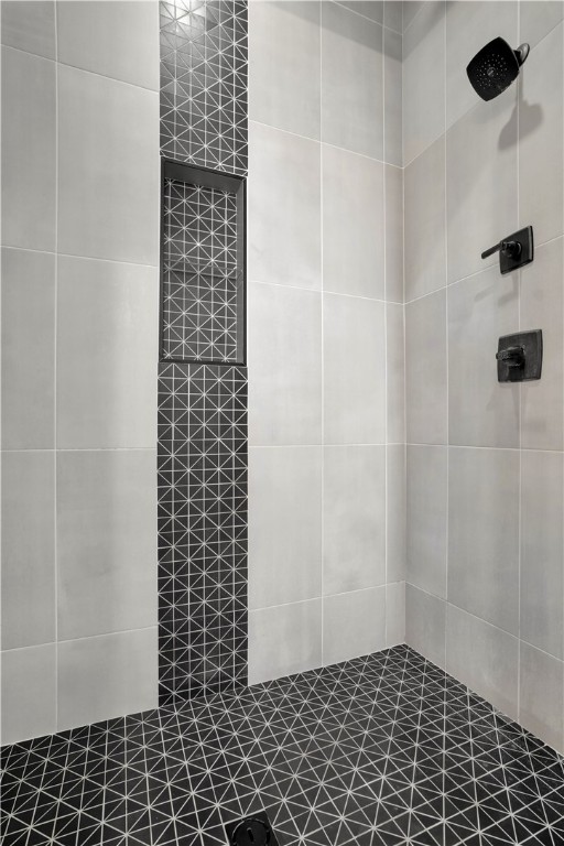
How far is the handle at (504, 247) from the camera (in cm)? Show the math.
Edge pixels: (481, 253), (520, 251)
Physical size ≈ 12.6 cm
Size in the image = √((520 - 481)² + (253 - 251)²) = 39 px
Focal length ≈ 380 px
Distance from the camera = focal length × physical size / size in the image = 380 × 12.6 / 39 = 122.8 cm
